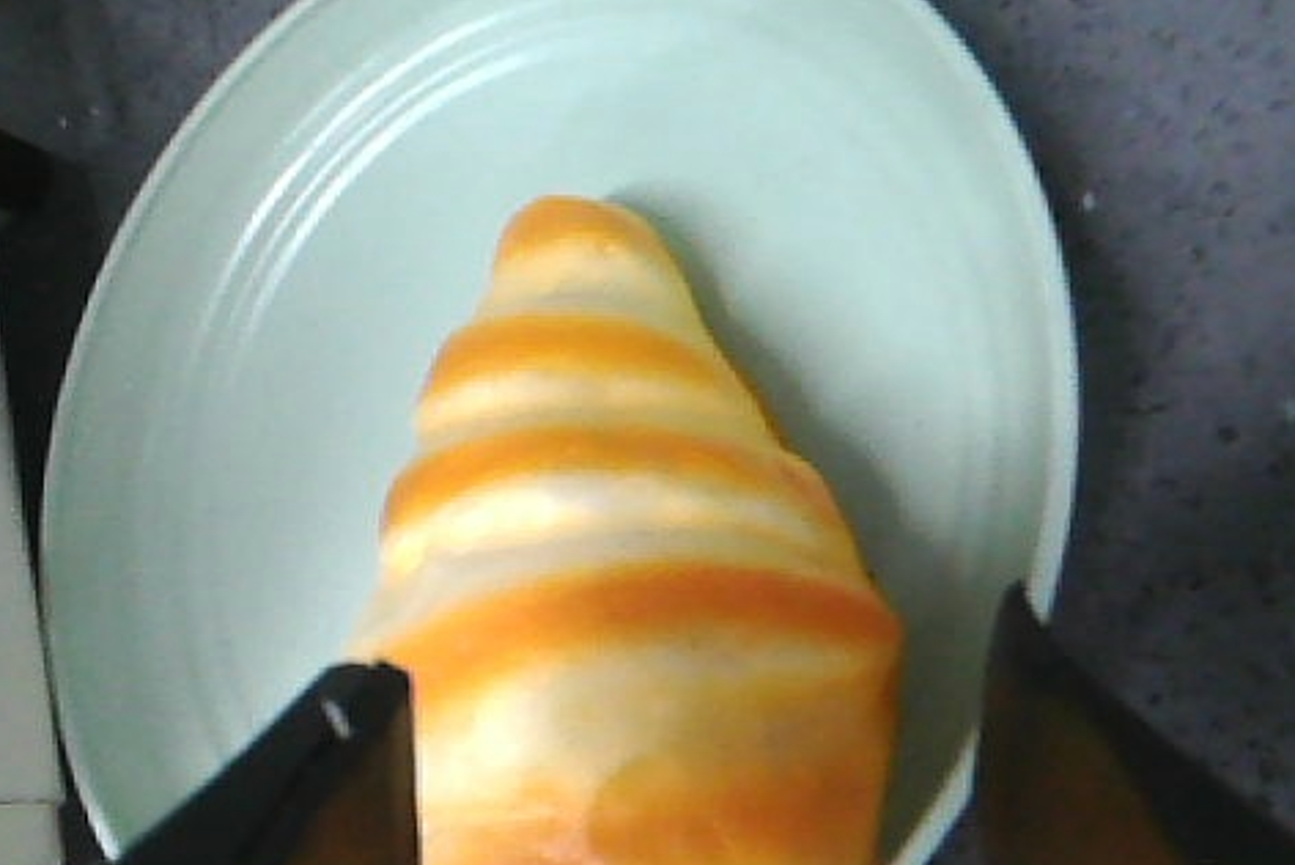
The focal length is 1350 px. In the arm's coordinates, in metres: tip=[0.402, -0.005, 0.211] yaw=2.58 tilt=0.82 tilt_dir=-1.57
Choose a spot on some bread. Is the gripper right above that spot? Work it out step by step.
Bread: at (643, 632)
Going straight down, the gripper lands at: (1027, 772)
Offset right in the picture ≈ -0.021 m
Offset up in the picture ≈ 0.015 m
Picture right, in the arm's axes = (cos(yaw), sin(yaw)) = (cos(2.58), sin(2.58)) = (-0.846, 0.533)
Picture up, in the arm's axes = (-sin(yaw), cos(yaw)) = (-0.533, -0.846)
Move = offset right × picture right + offset up × picture up = -0.021 × (-0.846, 0.533) + 0.015 × (-0.533, -0.846) = (0.010, -0.024) m
Goal = tip + move = (0.402, -0.005) + (0.010, -0.024) = (0.412, -0.029) m
Distance to move = √(0.010² + (-0.024)²) = 0.026 m
Lined up (within 0.02 m)? 0.026 ≥ 0.02, so no
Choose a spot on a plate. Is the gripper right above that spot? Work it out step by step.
Plate: at (665, 45)
Going straight down, the gripper lands at: (1027, 772)
Offset right in the picture ≈ -0.046 m
Offset up in the picture ≈ 0.124 m
Picture right, in the arm's axes = (cos(yaw), sin(yaw)) = (cos(2.58), sin(2.58)) = (-0.846, 0.533)
Picture up, in the arm's axes = (-sin(yaw), cos(yaw)) = (-0.533, -0.846)
Move = offset right × picture right + offset up × picture up = -0.046 × (-0.846, 0.533) + 0.124 × (-0.533, -0.846) = (-0.027, -0.129) m
Goal = tip + move = (0.402, -0.005) + (-0.027, -0.129) = (0.375, -0.134) m
Distance to move = √((-0.027)² + (-0.129)²) = 0.132 m
Lined up (within 0.02 m)? 0.132 ≥ 0.02, so no
